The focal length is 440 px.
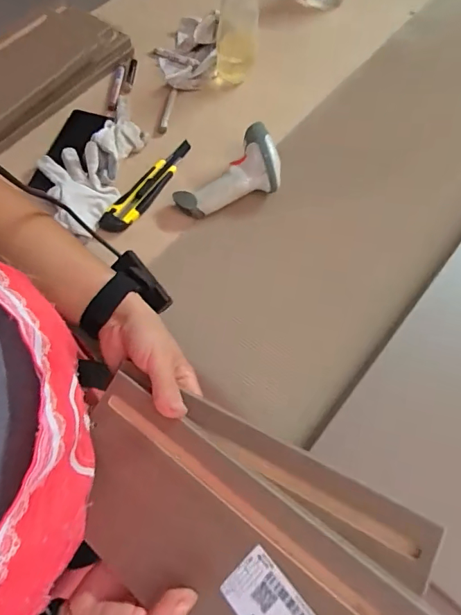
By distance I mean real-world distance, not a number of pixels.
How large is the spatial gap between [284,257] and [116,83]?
41.2 centimetres

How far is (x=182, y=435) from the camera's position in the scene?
1.153 feet

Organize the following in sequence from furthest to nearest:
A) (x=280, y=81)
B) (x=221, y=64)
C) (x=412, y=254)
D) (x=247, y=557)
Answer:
(x=280, y=81) > (x=221, y=64) > (x=412, y=254) > (x=247, y=557)

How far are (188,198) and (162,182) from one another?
0.191ft

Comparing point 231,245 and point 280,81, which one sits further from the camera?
point 280,81

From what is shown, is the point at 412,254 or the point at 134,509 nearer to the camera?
the point at 134,509

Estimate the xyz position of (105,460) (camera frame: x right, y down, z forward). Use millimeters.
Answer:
(-104, 126, 373)

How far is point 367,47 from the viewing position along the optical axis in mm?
801

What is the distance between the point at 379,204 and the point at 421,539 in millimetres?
480

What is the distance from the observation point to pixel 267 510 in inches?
12.35

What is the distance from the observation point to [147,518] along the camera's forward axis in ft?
1.127

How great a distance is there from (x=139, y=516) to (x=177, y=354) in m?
0.132

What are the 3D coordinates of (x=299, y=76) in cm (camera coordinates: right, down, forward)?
(12.5, -42.3, 78.3)

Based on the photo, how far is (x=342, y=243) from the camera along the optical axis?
0.620 m

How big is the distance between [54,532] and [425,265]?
51.9cm

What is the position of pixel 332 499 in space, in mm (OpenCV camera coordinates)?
(72, 134, 319)

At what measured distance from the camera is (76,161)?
2.068 feet

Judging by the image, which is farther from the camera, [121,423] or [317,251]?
[317,251]

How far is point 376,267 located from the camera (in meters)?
0.607

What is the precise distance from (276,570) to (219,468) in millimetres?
74

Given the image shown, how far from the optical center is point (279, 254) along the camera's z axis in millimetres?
641

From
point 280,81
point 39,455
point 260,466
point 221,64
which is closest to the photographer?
point 39,455

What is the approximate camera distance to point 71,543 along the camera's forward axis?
34.2 centimetres
